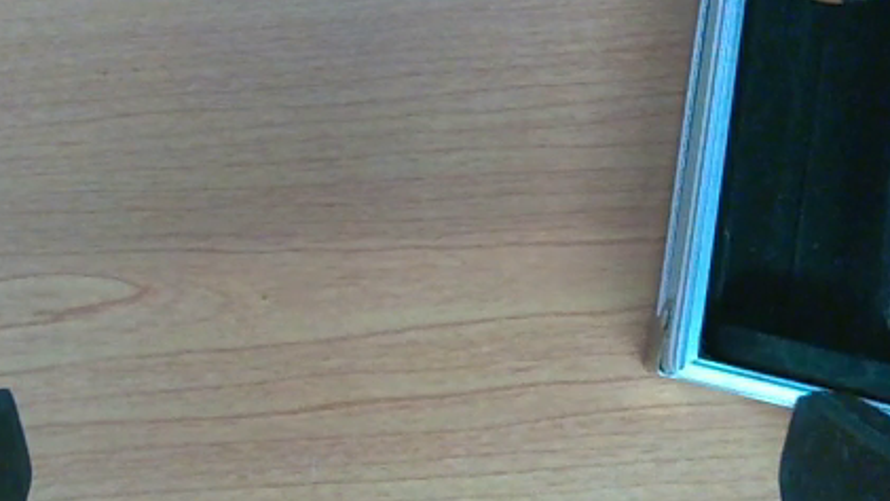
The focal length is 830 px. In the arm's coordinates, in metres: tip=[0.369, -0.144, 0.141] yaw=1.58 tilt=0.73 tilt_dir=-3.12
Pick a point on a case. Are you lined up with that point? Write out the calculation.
Case: pixel (878, 216)
Where the gripper would land, going straight down: (410, 419)
Offset right in the image ≈ 0.124 m
Offset up in the image ≈ 0.052 m
Image right, in the arm's axes = (cos(yaw), sin(yaw)) = (cos(1.58), sin(1.58)) = (-0.009, 1.000)
Image up, in the arm's axes = (-sin(yaw), cos(yaw)) = (-1.000, -0.009)
Move = offset right * image right + offset up * image up = 0.124 * (-0.009, 1.000) + 0.052 * (-1.000, -0.009) = (-0.053, 0.124) m
New position = tip + move = (0.369, -0.144) + (-0.053, 0.124) = (0.316, -0.020) m
Length of the move = sqrt((-0.053)^2 + 0.124^2) = 0.135 m
Lined up (within 0.02 m)? 0.135 >= 0.02, so no
